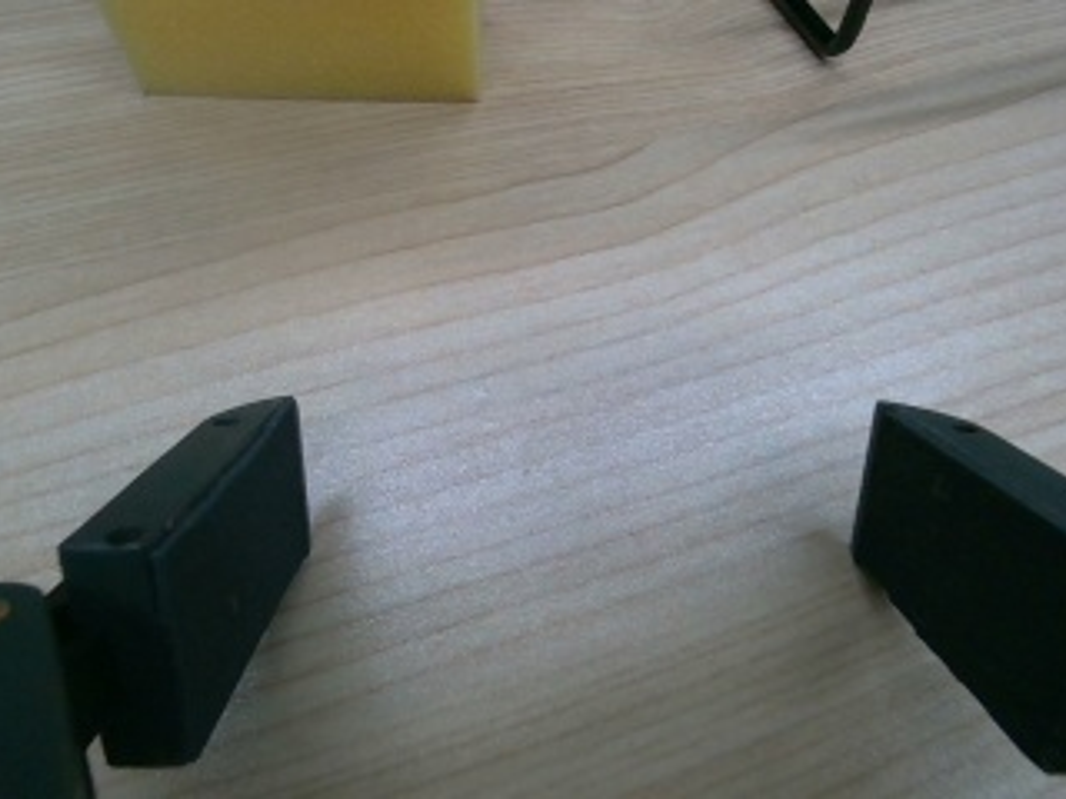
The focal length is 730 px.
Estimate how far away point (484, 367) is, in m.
0.118
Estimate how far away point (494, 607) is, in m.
0.100
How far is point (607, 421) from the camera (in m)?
0.113
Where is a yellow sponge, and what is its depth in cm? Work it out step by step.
Position in the image: (298, 48)
Endpoints: (124, 51), (478, 51)
Span in the image = 478 − 124 = 354 px
True span ≈ 6.8 cm
Distance from the camera = focal length × true span / span in the image = 730 × 6.8 / 354 = 14.0 cm
